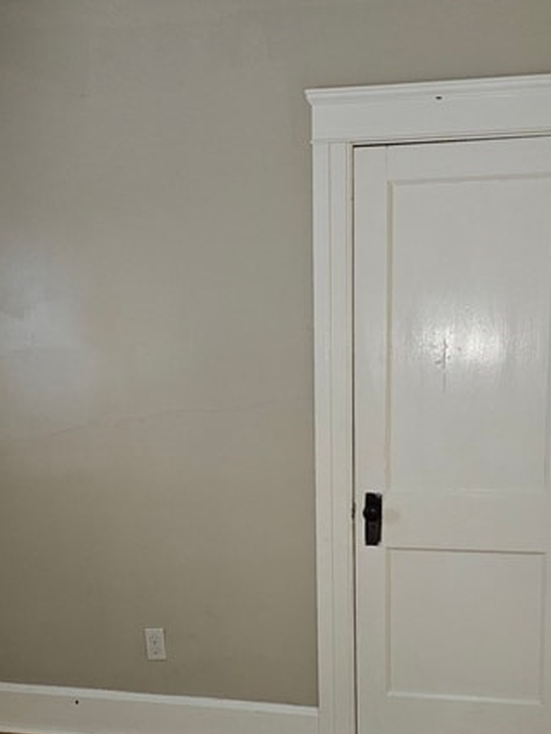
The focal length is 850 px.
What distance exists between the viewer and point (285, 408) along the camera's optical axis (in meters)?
2.82

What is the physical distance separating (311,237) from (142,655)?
158cm

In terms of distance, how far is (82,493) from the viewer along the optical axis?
301cm

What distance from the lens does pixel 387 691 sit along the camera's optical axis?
9.17 feet

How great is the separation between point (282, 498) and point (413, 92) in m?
1.33

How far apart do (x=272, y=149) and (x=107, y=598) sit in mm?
1637

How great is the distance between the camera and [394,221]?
2730 millimetres

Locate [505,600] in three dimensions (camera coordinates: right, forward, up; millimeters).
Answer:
(757, 2698, -765)

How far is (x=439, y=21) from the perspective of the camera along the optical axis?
2682 millimetres

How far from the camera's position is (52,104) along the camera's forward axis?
2.96 metres

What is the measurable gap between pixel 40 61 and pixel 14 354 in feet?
3.17

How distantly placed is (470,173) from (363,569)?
1.30 metres

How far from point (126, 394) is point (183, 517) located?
466 millimetres

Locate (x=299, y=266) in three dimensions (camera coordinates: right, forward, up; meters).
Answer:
(0.08, 2.79, 0.31)

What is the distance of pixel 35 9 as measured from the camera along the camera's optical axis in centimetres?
297

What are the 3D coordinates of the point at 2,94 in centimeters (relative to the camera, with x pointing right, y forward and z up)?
(-91, 300, 89)

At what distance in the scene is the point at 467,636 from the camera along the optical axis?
273cm

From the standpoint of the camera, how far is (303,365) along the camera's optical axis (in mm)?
2801
